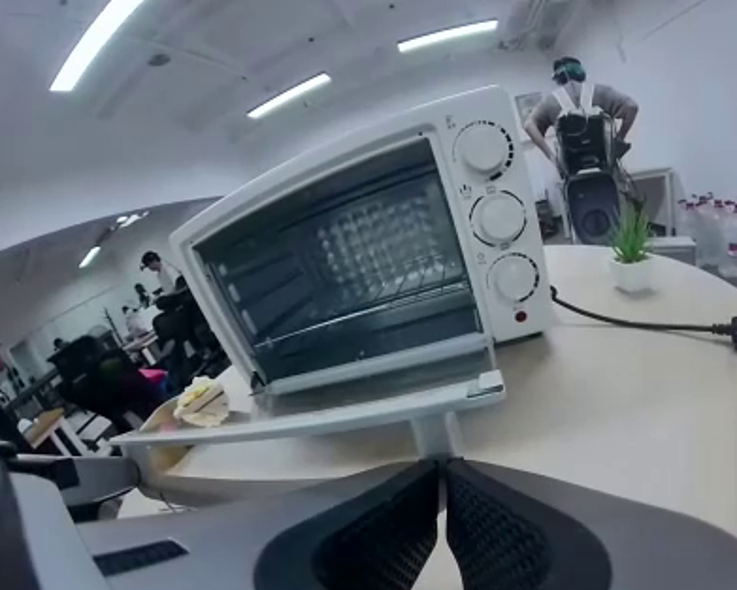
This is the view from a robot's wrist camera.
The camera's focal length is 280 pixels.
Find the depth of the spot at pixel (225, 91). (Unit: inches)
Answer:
Around 137.1 in
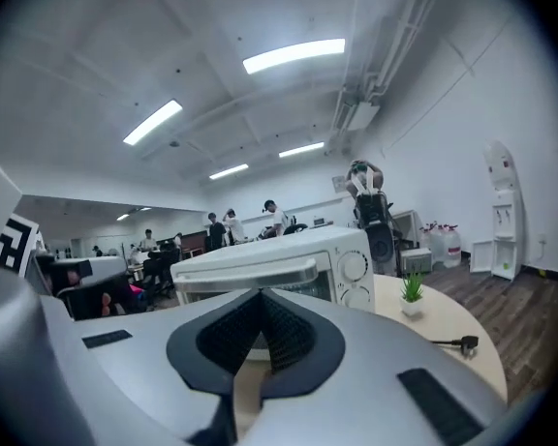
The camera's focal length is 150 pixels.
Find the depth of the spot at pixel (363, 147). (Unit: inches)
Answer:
Around 142.2 in
